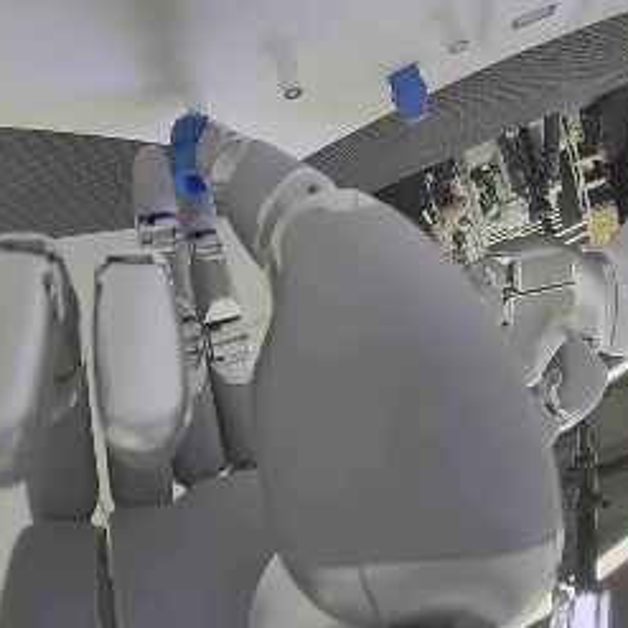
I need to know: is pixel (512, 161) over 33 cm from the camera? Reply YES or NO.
YES
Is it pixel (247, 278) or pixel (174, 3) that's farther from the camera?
pixel (247, 278)
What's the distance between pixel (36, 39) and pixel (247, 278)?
106 cm
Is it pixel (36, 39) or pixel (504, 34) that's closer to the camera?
pixel (36, 39)
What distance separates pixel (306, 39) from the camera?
12 cm
